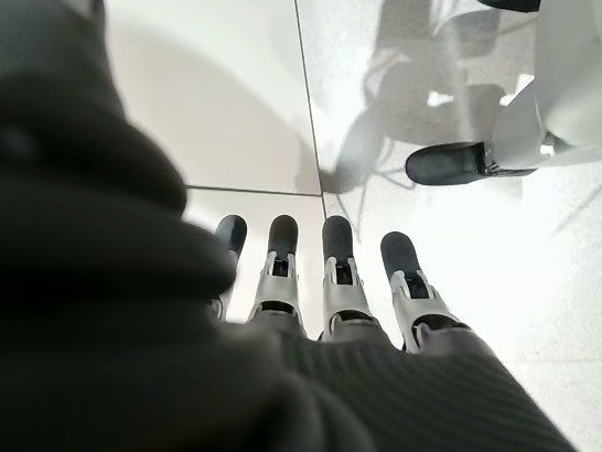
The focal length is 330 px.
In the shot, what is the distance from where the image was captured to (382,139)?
21.85 inches

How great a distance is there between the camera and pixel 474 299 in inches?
20.78

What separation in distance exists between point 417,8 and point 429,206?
318 millimetres

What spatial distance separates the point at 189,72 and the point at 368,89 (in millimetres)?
387

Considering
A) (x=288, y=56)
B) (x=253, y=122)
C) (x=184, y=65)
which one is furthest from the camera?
(x=288, y=56)

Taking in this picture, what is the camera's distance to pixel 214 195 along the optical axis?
0.830ft

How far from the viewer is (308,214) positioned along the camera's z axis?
451 mm

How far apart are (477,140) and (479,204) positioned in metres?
0.097

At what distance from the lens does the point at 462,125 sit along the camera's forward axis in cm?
52.3

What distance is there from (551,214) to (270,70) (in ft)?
1.461

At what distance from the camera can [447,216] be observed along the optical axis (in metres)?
0.535

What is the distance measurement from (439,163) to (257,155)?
31.1cm

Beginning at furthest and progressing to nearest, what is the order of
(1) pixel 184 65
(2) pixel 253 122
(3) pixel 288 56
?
(3) pixel 288 56, (2) pixel 253 122, (1) pixel 184 65

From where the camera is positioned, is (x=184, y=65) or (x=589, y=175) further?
(x=589, y=175)

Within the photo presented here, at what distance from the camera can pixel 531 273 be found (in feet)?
1.660

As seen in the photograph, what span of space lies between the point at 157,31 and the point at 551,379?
0.651 m

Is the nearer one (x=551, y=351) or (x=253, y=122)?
(x=253, y=122)

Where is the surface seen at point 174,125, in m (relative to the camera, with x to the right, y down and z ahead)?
(-0.088, -0.070, 0.221)

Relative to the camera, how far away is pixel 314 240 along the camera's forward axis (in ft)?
1.487

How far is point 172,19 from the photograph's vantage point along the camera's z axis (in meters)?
0.233

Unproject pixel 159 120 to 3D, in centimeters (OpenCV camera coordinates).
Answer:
(-9.3, -6.9, 20.8)

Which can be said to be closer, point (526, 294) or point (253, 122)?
point (253, 122)

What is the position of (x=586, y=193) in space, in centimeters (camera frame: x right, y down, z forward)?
(40.0, -4.6, 48.6)
